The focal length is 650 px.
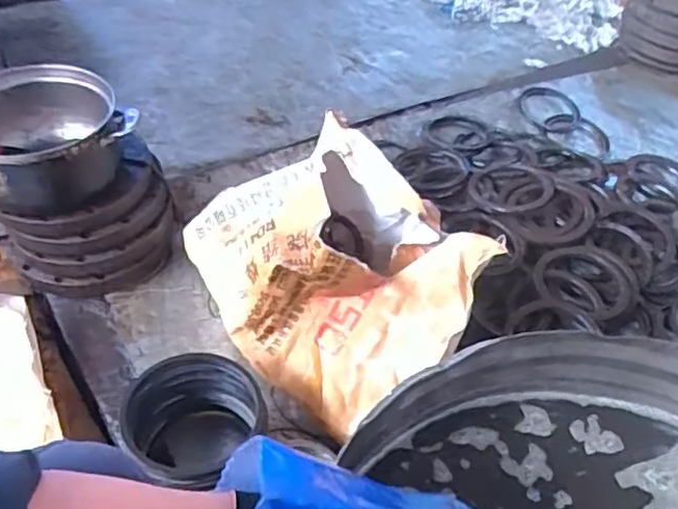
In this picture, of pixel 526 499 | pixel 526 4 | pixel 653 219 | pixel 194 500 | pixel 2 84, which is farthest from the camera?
pixel 526 4

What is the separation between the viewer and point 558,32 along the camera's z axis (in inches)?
58.74

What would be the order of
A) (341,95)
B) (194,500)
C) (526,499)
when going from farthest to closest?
(341,95) > (526,499) > (194,500)

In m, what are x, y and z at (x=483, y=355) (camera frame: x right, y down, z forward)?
(0.124, 0.087, 0.554)

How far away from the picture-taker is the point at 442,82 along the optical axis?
144.9 centimetres

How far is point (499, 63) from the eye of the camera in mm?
1455

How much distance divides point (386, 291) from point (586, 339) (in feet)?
1.07

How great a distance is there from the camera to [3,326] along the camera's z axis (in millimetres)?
868

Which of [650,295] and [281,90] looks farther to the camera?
[281,90]

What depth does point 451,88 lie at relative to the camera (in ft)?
4.73

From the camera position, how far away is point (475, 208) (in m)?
1.06

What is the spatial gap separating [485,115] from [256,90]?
492 mm

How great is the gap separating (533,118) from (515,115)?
0.04 meters

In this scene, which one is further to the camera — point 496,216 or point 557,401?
point 496,216

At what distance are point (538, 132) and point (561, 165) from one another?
0.10 m

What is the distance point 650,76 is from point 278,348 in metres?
1.08

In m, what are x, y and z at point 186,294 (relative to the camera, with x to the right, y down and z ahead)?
(-0.233, 0.061, 1.004)

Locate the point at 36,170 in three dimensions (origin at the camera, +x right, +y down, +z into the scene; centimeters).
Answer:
(-38.0, -10.5, 83.2)

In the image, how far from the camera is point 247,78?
1421 millimetres

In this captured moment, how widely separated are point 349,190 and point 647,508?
1.878ft

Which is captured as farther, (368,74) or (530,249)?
(368,74)

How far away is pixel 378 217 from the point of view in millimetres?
960

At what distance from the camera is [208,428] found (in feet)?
2.95
